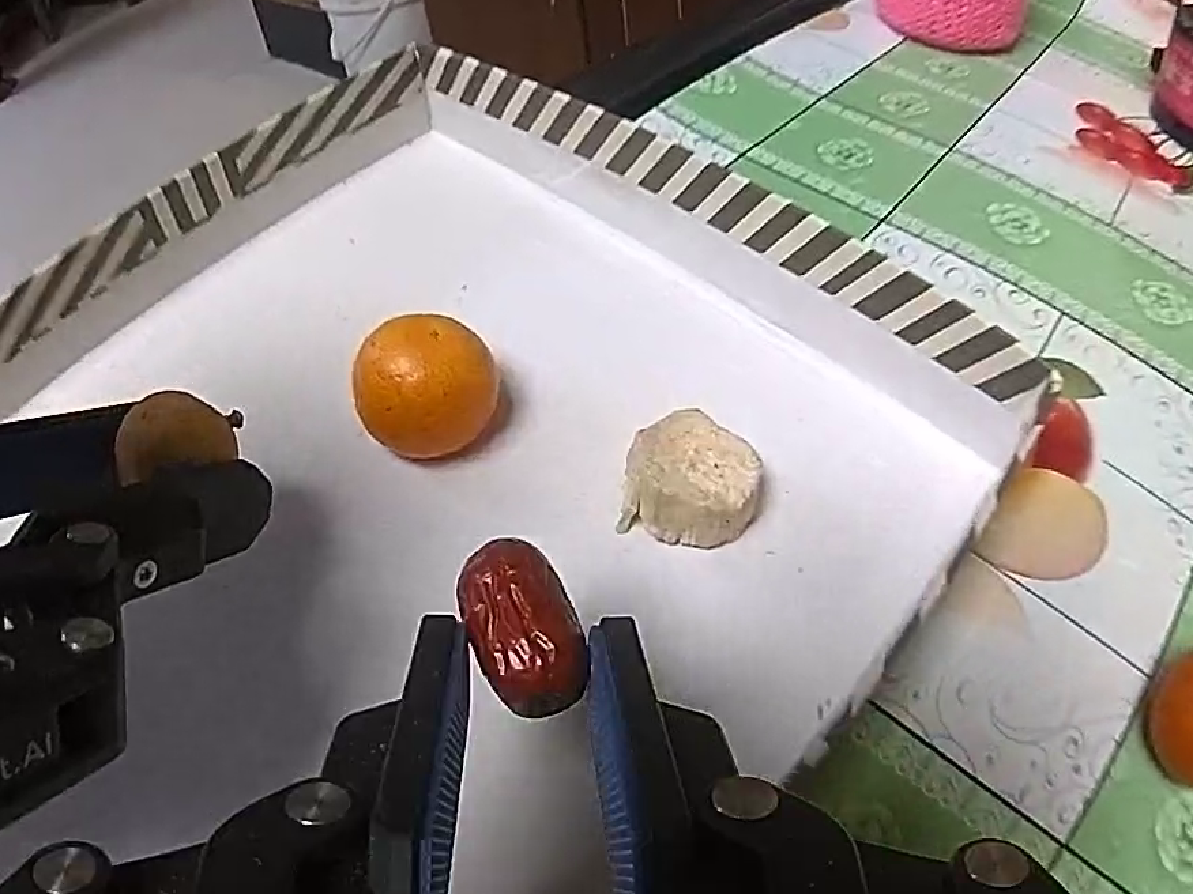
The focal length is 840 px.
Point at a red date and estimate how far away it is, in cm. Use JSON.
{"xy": [533, 653], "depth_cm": 11.2}
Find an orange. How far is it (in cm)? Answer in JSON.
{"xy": [426, 377], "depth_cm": 18.5}
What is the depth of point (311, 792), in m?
0.08
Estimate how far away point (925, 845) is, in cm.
13.6
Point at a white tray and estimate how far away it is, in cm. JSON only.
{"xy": [623, 297], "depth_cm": 22.9}
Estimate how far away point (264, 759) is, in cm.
16.0
